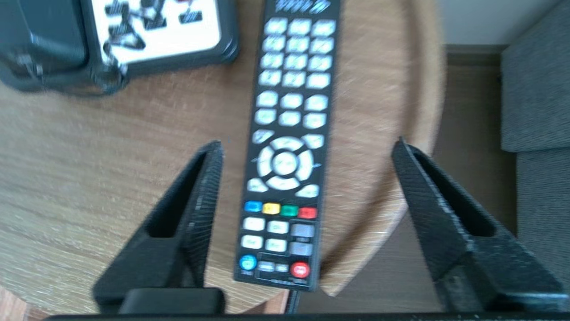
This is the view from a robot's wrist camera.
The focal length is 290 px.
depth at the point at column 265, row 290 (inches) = 7.7
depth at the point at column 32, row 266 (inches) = 8.8
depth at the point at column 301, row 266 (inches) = 6.9
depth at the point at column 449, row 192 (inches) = 3.9
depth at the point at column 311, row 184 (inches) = 7.0
